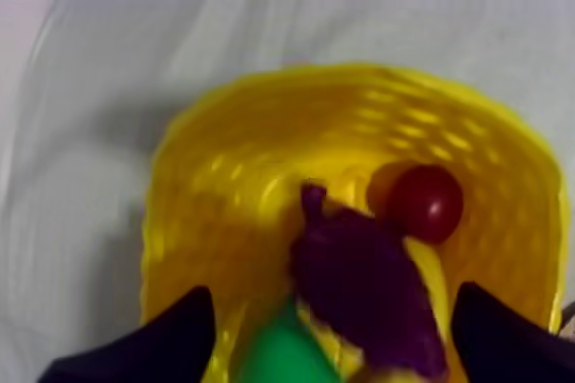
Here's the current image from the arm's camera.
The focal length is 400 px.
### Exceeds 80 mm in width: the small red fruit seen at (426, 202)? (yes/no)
no

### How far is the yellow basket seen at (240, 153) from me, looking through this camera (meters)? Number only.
0.22

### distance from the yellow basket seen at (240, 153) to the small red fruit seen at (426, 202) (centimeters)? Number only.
11

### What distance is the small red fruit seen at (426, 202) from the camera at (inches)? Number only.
9

